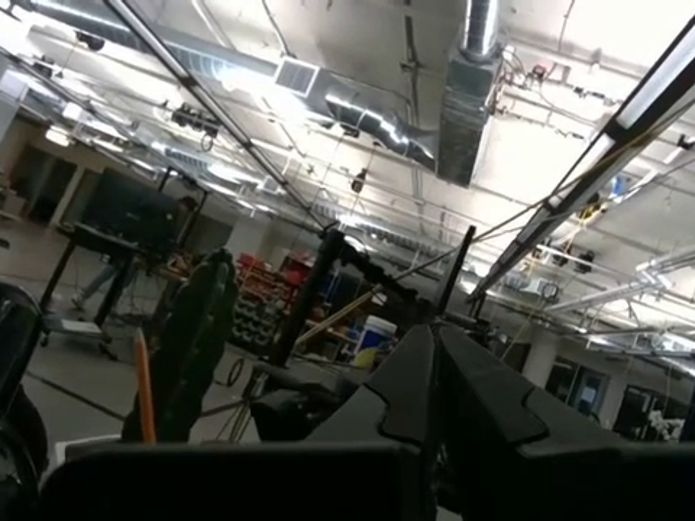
**Tell me how far into the scene the spot at pixel column 241, row 48 sits, measured from the camera. Use a full sentence.**
By my estimate, the spot at pixel column 241, row 48 is 3.76 m from the camera.

**What's the distance to the spot at pixel column 259, row 207 from the camera position? Use a full sentence.**
The z-distance from the camera to the spot at pixel column 259, row 207 is 4.91 m.

**The spot at pixel column 407, row 193 closer than 3.6 m to the lens? Write 1 for yes and 0 for no.**
0

**the depth at the spot at pixel column 52, row 213? Use a full sentence.**
The distance from the camera to the spot at pixel column 52, row 213 comes out to 4.70 m.

**how far away is the spot at pixel column 529, row 453 from the camera in this shot
Use a full sentence.**
The camera sees the spot at pixel column 529, row 453 at a depth of 0.05 m.

